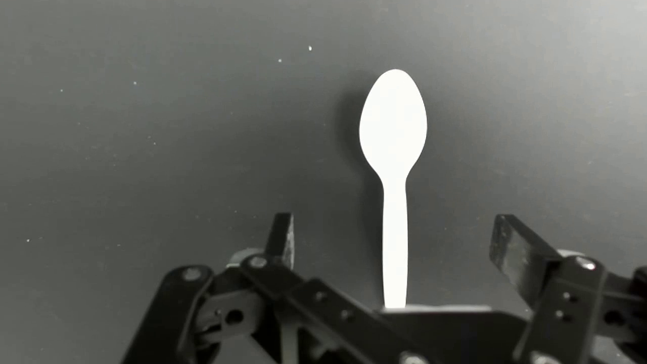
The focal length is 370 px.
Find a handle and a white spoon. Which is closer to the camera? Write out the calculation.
Handle: pixel (394, 213), depth ≈ 19.8 cm
White spoon: pixel (394, 114), depth ≈ 17.8 cm
Depths: 17.8 < 19.8
Answer: white spoon
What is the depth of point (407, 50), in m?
0.18
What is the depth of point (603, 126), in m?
0.19
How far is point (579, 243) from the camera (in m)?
0.21
